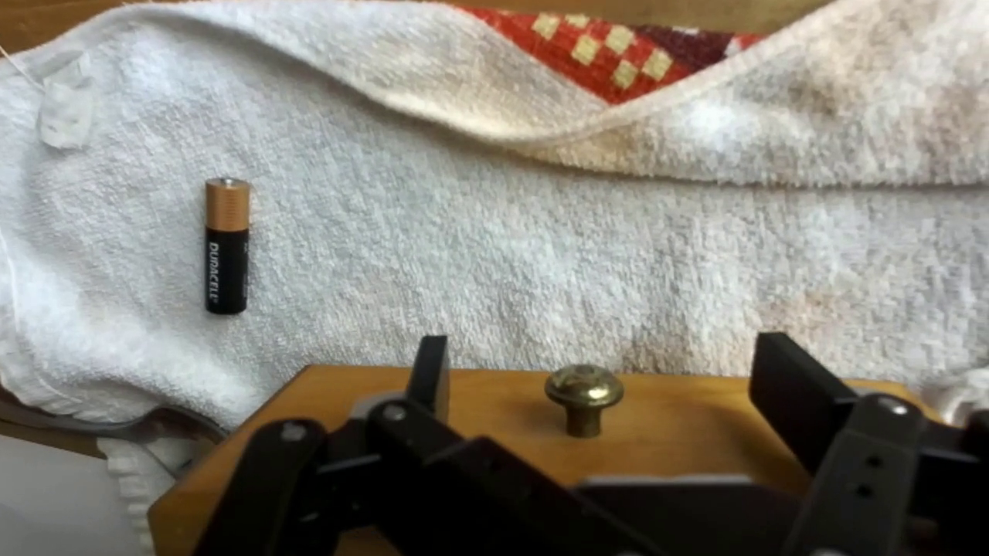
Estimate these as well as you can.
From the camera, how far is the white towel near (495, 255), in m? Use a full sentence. The estimated depth of the white towel near (495, 255) from the camera is 0.190 m.
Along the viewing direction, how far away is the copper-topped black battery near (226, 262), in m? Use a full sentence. The copper-topped black battery near (226, 262) has a depth from the camera of 0.200 m.
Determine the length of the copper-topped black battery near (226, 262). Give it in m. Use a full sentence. Based on the photo, the length of the copper-topped black battery near (226, 262) is estimated at 0.050 m.
